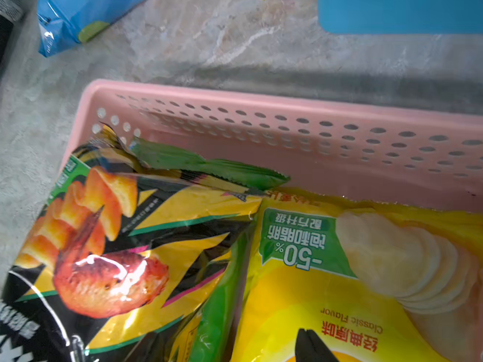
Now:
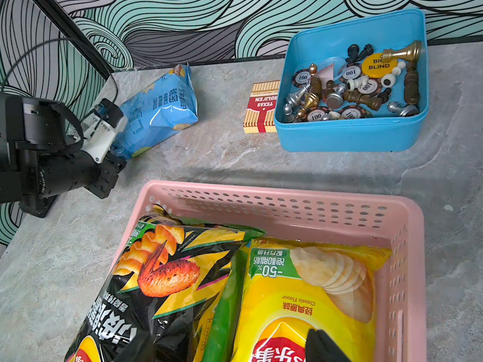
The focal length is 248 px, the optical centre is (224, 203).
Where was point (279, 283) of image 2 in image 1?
[315, 283]
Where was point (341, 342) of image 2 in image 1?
out of view
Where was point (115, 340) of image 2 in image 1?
out of view
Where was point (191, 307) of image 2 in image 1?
[155, 335]
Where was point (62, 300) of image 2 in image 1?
[13, 245]
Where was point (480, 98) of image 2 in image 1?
out of view
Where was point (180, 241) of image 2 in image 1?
[128, 210]
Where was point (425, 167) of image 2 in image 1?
out of view
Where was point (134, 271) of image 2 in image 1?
[45, 264]
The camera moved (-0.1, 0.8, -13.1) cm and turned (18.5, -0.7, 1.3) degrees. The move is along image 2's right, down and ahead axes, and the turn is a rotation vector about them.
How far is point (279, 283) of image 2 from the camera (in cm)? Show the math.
Match in image 1: (315, 283)
Lens distortion: small, but non-square pixels can throw off triangulation
Depth by eye ≈ 25.1 cm
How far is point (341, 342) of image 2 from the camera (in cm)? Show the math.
Match in image 1: out of view, so can't triangulate
Depth by eye ≈ 21.3 cm
